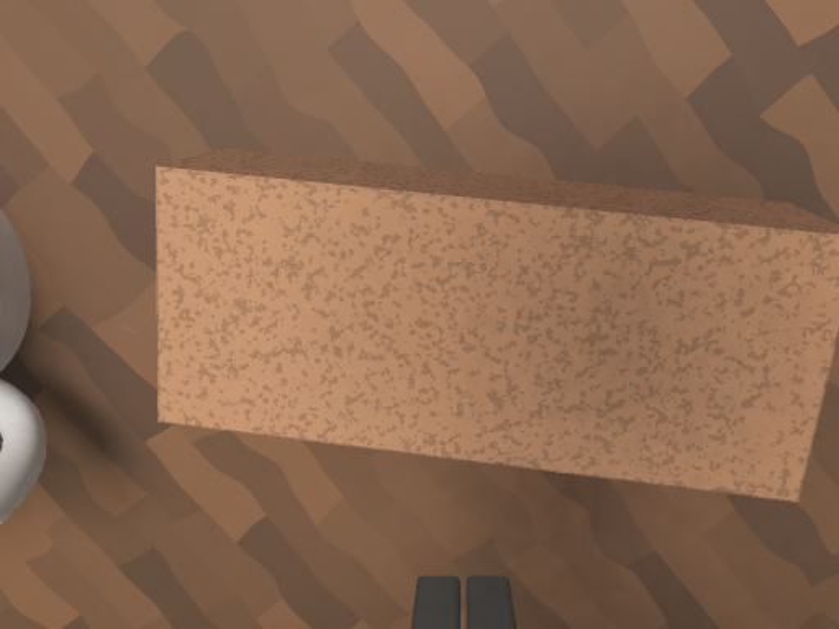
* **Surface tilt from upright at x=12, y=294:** 4°
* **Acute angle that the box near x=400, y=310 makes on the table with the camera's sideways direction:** 5°
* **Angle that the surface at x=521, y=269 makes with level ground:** 0°
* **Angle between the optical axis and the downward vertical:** 17°
